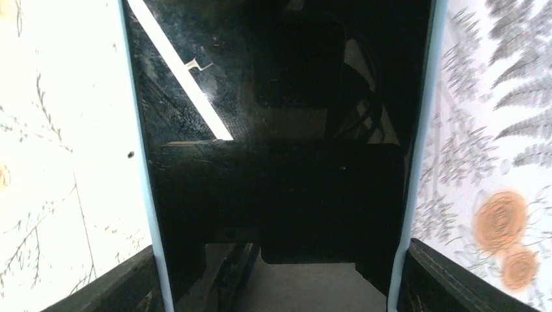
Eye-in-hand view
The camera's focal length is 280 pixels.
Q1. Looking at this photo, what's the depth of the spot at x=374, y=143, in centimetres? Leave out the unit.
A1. 7.1

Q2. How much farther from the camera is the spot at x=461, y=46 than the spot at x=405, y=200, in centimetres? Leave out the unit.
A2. 7.5

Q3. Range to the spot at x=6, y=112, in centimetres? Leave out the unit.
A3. 11.3

